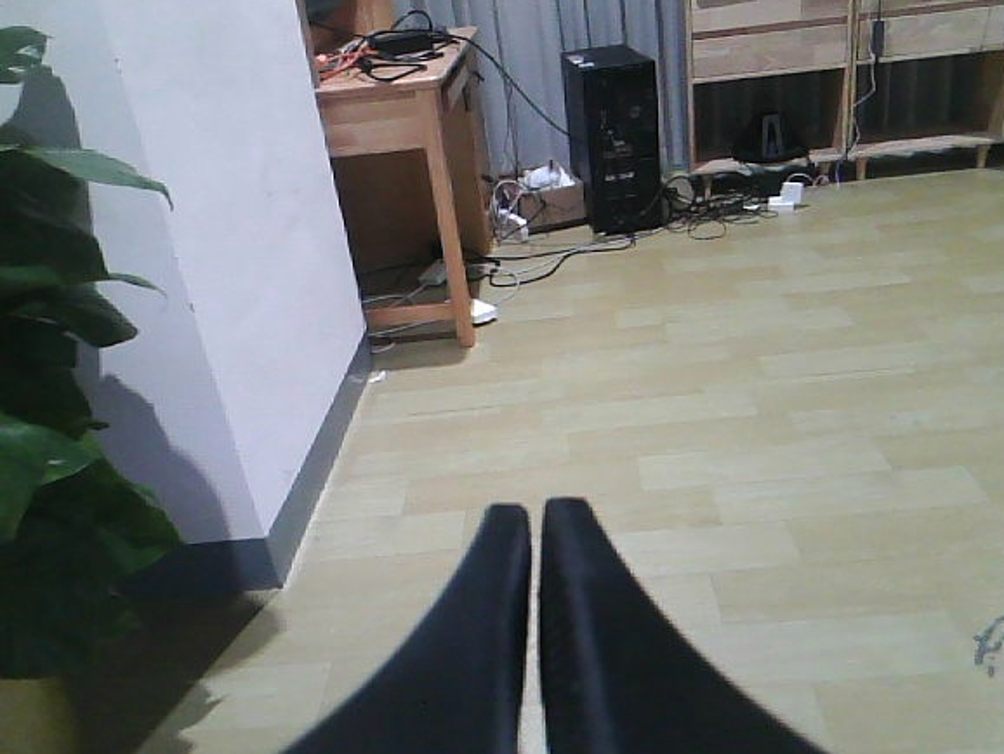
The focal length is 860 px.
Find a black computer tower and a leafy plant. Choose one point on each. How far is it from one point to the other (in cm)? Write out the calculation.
Black computer tower: pixel (608, 79), depth ≈ 287.7 cm
Leafy plant: pixel (82, 529), depth ≈ 91.5 cm
Gap across the image ≈ 130.2 cm
Depth gap = 287.7 − 91.5 = 196.2 cm
Straight-line distance = √(gap across the image² + depth gap²) = √(130.2² + 196.2²) = 235.5 cm
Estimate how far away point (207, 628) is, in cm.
126.2
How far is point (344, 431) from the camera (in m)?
2.009
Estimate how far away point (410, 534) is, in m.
1.644
